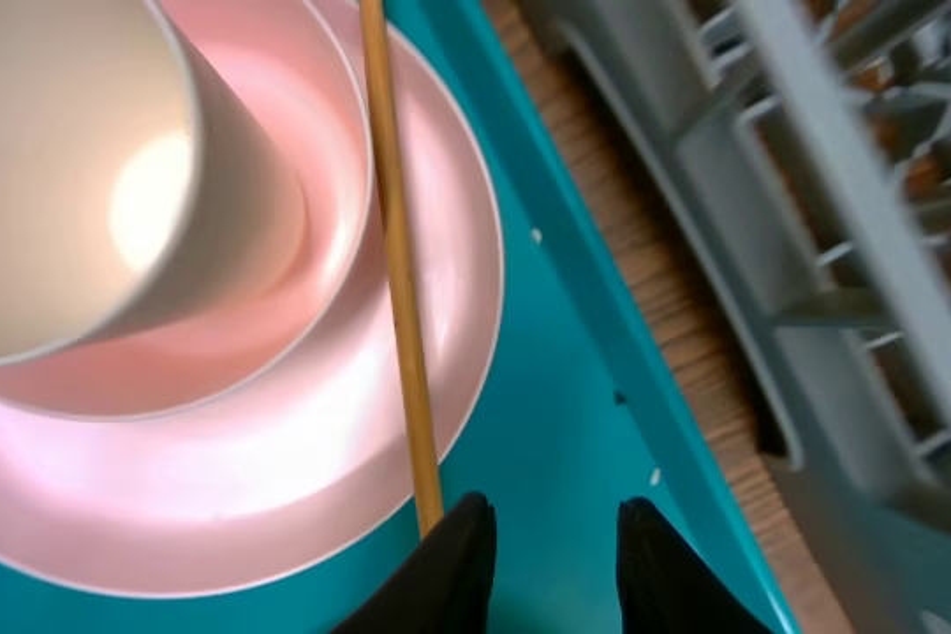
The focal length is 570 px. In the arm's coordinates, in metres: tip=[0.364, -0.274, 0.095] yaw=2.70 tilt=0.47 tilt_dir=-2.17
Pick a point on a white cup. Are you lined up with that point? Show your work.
White cup: at (152, 212)
Where the gripper would land: (531, 422)
Offset right in the picture ≈ -0.115 m
Offset up in the picture ≈ 0.066 m
Picture right, in the arm's axes = (cos(yaw), sin(yaw)) = (cos(2.70), sin(2.70)) = (-0.904, 0.427)
Picture up, in the arm's axes = (-sin(yaw), cos(yaw)) = (-0.427, -0.904)
Move = offset right · picture right + offset up · picture up = -0.115 · (-0.904, 0.427) + 0.066 · (-0.427, -0.904) = (0.076, -0.109) m
New position = tip + move = (0.364, -0.274) + (0.076, -0.109) = (0.440, -0.383) m
Distance to move = √(0.076² + (-0.109)²) = 0.133 m
Lined up (within 0.02 m)? 0.133 ≥ 0.02, so no
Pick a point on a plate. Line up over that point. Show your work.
Plate: at (182, 504)
Where the gripper would land: (531, 422)
Offset right in the picture ≈ -0.110 m
Offset up in the picture ≈ -0.025 m
Picture right, in the arm's axes = (cos(yaw), sin(yaw)) = (cos(2.70), sin(2.70)) = (-0.904, 0.427)
Picture up, in the arm's axes = (-sin(yaw), cos(yaw)) = (-0.427, -0.904)
Move = offset right · picture right + offset up · picture up = -0.110 · (-0.904, 0.427) + (-0.025) · (-0.427, -0.904) = (0.110, -0.024) m
New position = tip + move = (0.364, -0.274) + (0.110, -0.024) = (0.474, -0.298) m
Distance to move = √(0.110² + (-0.024)²) = 0.113 m
Lined up before moving (within 0.02 m)? 0.113 ≥ 0.02, so no
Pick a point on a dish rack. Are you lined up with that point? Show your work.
Dish rack: at (860, 185)
Where the gripper would land: (531, 422)
Offset right in the picture ≈ 0.053 m
Offset up in the picture ≈ 0.057 m
Picture right, in the arm's axes = (cos(yaw), sin(yaw)) = (cos(2.70), sin(2.70)) = (-0.904, 0.427)
Picture up, in the arm's axes = (-sin(yaw), cos(yaw)) = (-0.427, -0.904)
Move = offset right · picture right + offset up · picture up = 0.053 · (-0.904, 0.427) + 0.057 · (-0.427, -0.904) = (-0.072, -0.029) m
New position = tip + move = (0.364, -0.274) + (-0.072, -0.029) = (0.292, -0.303) m
Distance to move = √((-0.072)² + (-0.029)²) = 0.078 m
Lined up (within 0.02 m)? 0.078 ≥ 0.02, so no
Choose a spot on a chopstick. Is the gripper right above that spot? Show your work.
Chopstick: at (374, 27)
Where the gripper would land: (531, 422)
Offset right in the picture ≈ -0.047 m
Offset up in the picture ≈ 0.119 m
Picture right, in the arm's axes = (cos(yaw), sin(yaw)) = (cos(2.70), sin(2.70)) = (-0.904, 0.427)
Picture up, in the arm's axes = (-sin(yaw), cos(yaw)) = (-0.427, -0.904)
Move = offset right · picture right + offset up · picture up = -0.047 · (-0.904, 0.427) + 0.119 · (-0.427, -0.904) = (-0.008, -0.128) m
New position = tip + move = (0.364, -0.274) + (-0.008, -0.128) = (0.356, -0.402) m
Distance to move = √((-0.008)² + (-0.128)²) = 0.128 m
Lined up (within 0.02 m)? 0.128 ≥ 0.02, so no
